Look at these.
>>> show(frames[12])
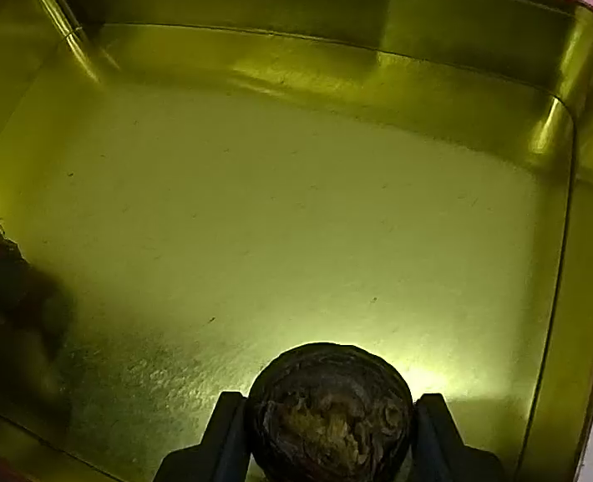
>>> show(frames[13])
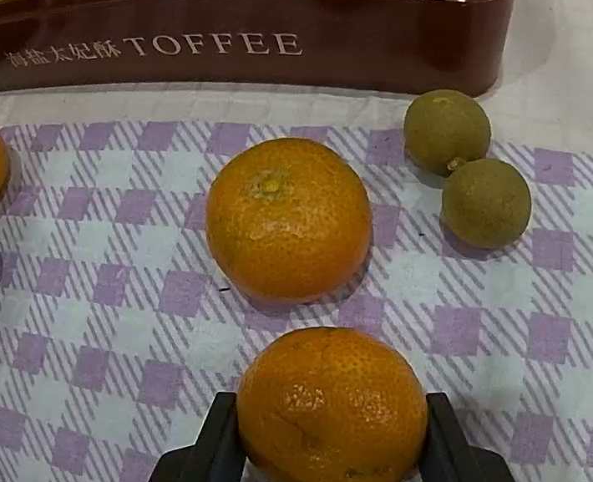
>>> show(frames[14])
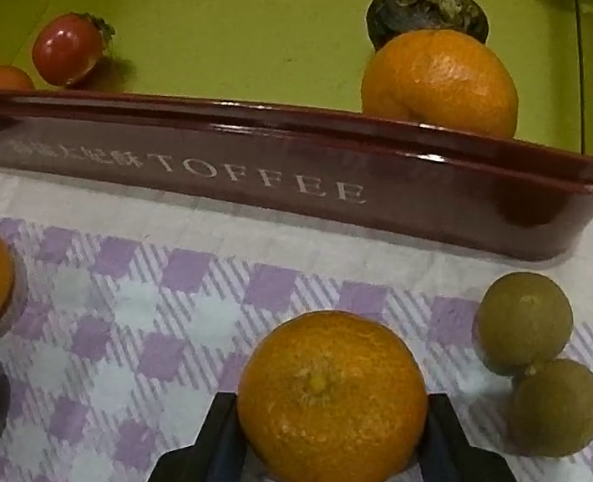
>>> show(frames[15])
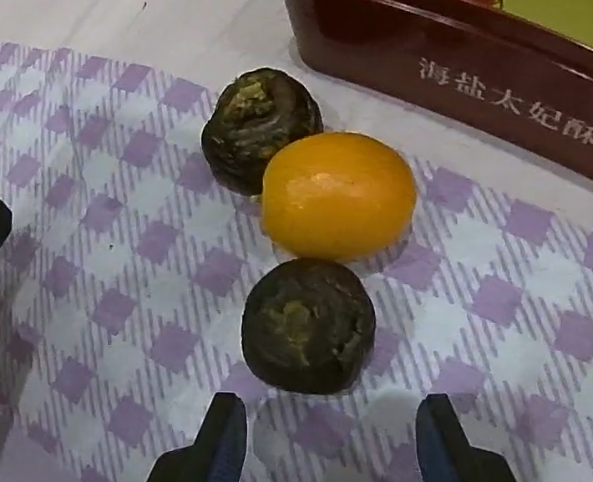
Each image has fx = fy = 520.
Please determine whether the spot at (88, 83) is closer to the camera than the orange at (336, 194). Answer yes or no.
No.
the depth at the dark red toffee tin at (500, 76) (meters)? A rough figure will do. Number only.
0.13
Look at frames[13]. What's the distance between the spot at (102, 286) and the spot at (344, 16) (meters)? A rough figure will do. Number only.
0.11
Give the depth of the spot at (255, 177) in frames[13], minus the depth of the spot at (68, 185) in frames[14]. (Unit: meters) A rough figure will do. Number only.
-0.05
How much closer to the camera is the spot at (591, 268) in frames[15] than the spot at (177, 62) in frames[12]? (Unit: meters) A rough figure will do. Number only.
0.07
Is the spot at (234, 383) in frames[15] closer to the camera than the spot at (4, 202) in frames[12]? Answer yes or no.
Yes.
